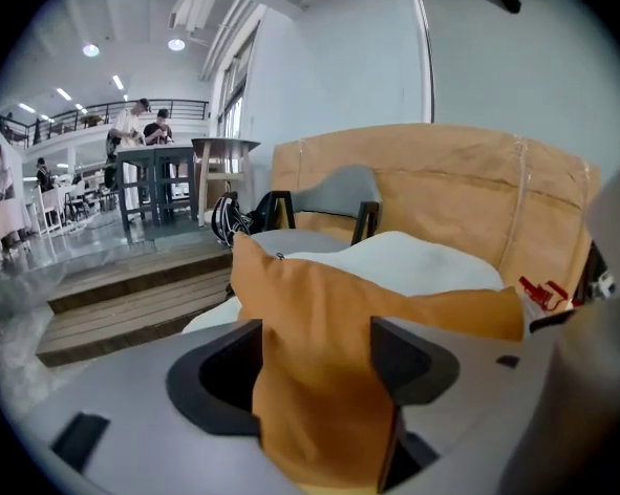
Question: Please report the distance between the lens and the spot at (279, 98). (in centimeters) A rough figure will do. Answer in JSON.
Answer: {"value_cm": 116}

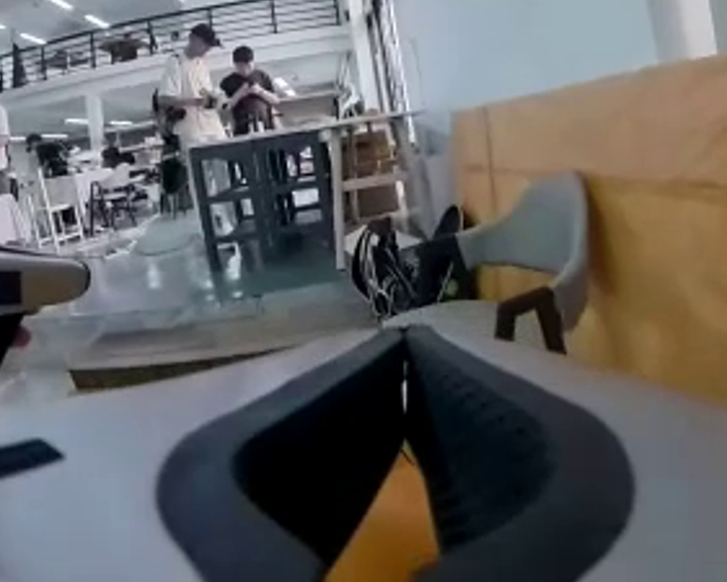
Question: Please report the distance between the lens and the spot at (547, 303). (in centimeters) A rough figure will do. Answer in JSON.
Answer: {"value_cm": 73}

